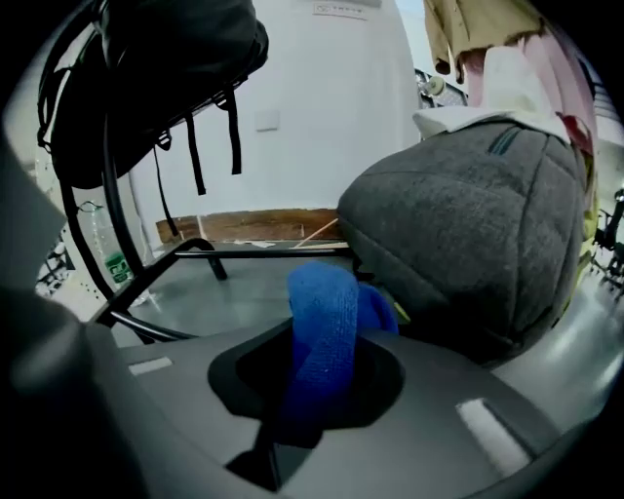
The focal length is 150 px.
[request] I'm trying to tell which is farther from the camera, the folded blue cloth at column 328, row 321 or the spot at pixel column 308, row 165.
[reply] the spot at pixel column 308, row 165
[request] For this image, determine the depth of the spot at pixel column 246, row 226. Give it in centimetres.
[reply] about 64.8 cm
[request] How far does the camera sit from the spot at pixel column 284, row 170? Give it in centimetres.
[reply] about 55.7 cm
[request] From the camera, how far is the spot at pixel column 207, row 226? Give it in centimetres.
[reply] about 64.7 cm
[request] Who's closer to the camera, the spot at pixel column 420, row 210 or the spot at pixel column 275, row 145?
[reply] the spot at pixel column 420, row 210
